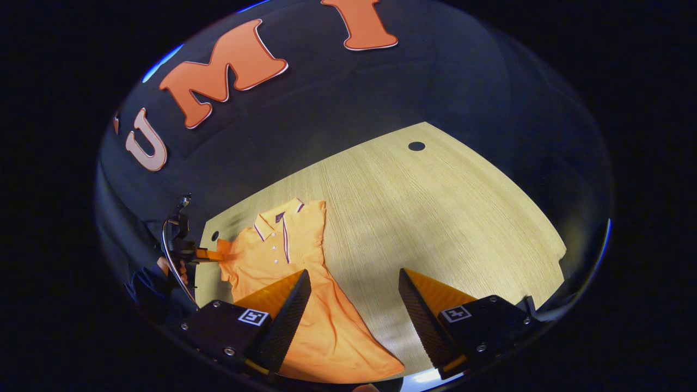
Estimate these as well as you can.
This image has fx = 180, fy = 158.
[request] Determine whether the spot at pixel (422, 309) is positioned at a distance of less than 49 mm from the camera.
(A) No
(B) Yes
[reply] (A) No
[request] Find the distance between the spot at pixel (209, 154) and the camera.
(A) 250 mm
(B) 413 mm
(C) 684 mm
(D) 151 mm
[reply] (B) 413 mm
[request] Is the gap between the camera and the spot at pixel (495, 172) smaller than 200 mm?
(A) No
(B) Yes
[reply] (A) No
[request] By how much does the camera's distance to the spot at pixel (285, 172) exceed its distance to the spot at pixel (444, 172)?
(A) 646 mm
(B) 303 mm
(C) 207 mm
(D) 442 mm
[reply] (C) 207 mm
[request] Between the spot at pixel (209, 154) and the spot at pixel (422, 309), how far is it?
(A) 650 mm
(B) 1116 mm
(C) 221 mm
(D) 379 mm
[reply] (A) 650 mm
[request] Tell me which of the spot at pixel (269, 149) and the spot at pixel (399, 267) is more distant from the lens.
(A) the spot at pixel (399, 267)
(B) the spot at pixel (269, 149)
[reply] (B) the spot at pixel (269, 149)
